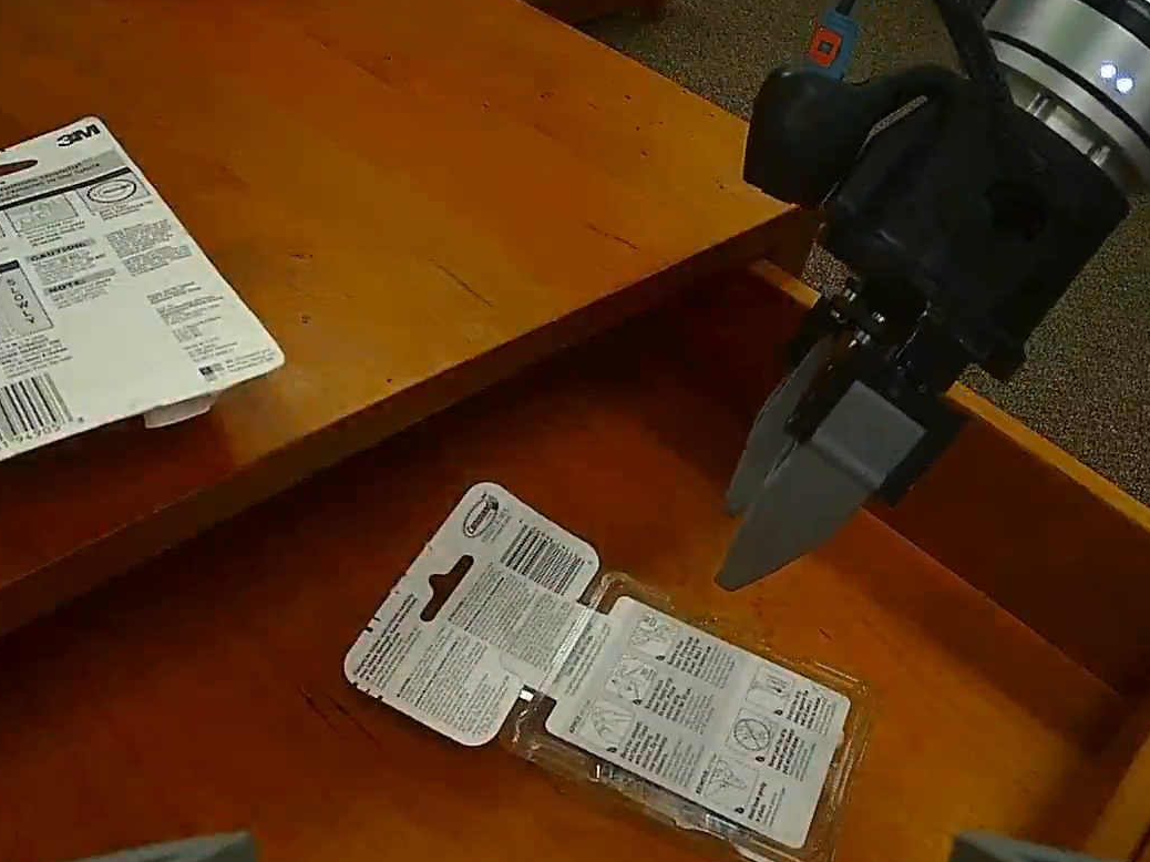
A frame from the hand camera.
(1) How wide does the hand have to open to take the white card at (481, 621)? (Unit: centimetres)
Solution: 6.4 cm.
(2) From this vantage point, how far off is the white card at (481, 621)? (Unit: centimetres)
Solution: 37.9 cm.
